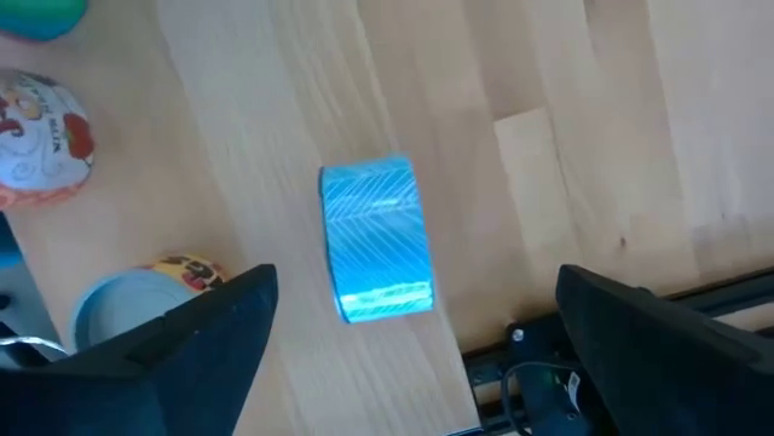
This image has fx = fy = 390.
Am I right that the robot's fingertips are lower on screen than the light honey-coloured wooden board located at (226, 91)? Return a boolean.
True.
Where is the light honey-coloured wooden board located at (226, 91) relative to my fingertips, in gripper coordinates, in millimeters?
Left: 86 mm, then up: 47 mm, then forward: 96 mm.
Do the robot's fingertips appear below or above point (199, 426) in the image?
Above.
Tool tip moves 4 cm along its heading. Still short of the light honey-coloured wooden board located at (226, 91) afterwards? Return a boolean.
True
